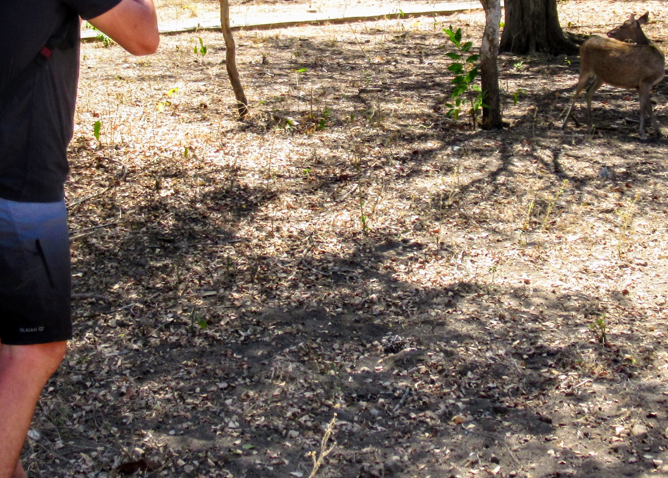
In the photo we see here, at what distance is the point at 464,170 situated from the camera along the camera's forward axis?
694 centimetres

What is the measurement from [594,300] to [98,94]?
19.5 ft

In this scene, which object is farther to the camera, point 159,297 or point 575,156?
point 575,156

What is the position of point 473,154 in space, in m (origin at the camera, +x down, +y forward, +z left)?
(-0.61, 7.28, -1.00)

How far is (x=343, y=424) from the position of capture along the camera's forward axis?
154 inches

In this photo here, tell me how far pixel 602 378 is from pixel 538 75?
20.1 ft

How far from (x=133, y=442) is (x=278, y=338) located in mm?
1005

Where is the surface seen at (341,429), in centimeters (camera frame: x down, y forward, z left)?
(69, 389, -3)

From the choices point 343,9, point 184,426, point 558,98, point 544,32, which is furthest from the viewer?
point 343,9

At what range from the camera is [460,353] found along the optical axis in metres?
4.46

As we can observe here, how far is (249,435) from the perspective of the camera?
383 cm

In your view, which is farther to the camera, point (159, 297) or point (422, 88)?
point (422, 88)

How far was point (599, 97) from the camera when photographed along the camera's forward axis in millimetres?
9107

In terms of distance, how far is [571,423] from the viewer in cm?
393

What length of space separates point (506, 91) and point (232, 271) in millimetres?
4618

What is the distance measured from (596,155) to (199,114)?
338 centimetres

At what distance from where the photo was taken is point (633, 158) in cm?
724

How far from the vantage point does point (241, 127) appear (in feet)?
27.1

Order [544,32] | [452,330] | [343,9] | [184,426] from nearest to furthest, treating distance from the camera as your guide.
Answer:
1. [184,426]
2. [452,330]
3. [544,32]
4. [343,9]

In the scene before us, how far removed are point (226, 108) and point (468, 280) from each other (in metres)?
4.23

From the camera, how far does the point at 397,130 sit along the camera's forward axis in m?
8.10

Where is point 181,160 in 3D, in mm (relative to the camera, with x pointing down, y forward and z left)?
(-577, 7395, 1104)
